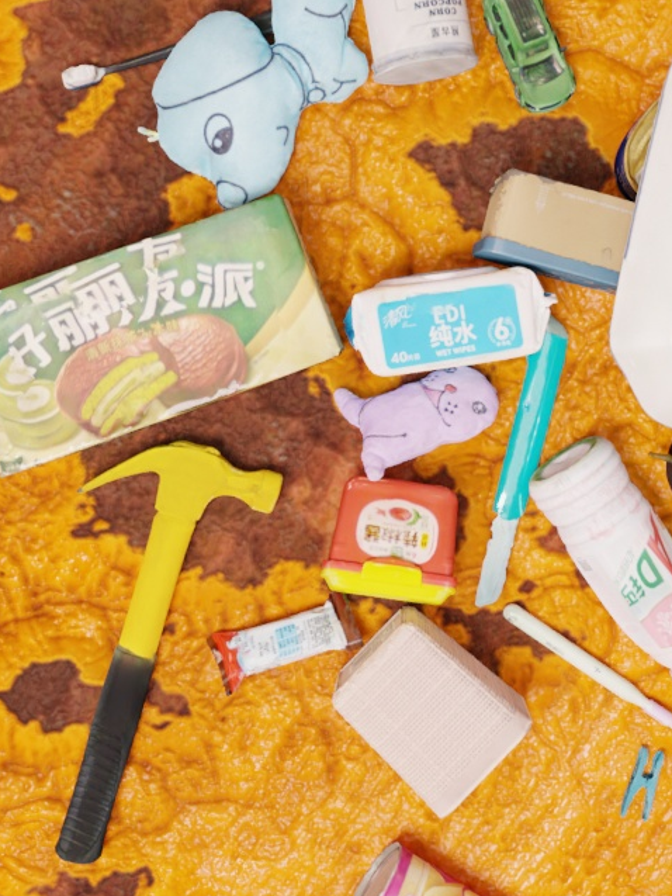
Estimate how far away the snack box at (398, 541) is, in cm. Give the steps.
Opposite edges: (328, 550), (455, 549)
Actual size parallel to the image plane ~ 8.7 cm
Size in pixels = sqrt((455 - 328)**2 + (550 - 549)**2) = 127 px
Focal length ~ 1290 px
Distance from the camera = focal length * actual size / size in pixels = 1290 * 8.7 / 127 = 88.4 cm
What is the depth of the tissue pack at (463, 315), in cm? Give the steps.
Opposite edges: (346, 330), (556, 299)
Actual size parallel to the image plane ~ 14.2 cm
Size in pixels = sqrt((556 - 346)**2 + (330 - 299)**2) = 212 px
Distance from the camera = focal length * actual size / size in pixels = 1290 * 14.2 / 212 = 86.4 cm
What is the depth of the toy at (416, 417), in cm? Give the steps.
Opposite edges: (360, 454), (498, 396)
Actual size parallel to the image plane ~ 10.3 cm
Size in pixels = sqrt((498 - 360)**2 + (454 - 396)**2) = 150 px
Distance from the camera = focal length * actual size / size in pixels = 1290 * 10.3 / 150 = 88.6 cm
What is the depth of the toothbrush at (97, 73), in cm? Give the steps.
Opposite edges: (62, 84), (272, 25)
Actual size parallel to the image plane ~ 14.5 cm
Size in pixels = sqrt((272 - 62)**2 + (84 - 25)**2) = 218 px
Distance from the camera = focal length * actual size / size in pixels = 1290 * 14.5 / 218 = 85.8 cm
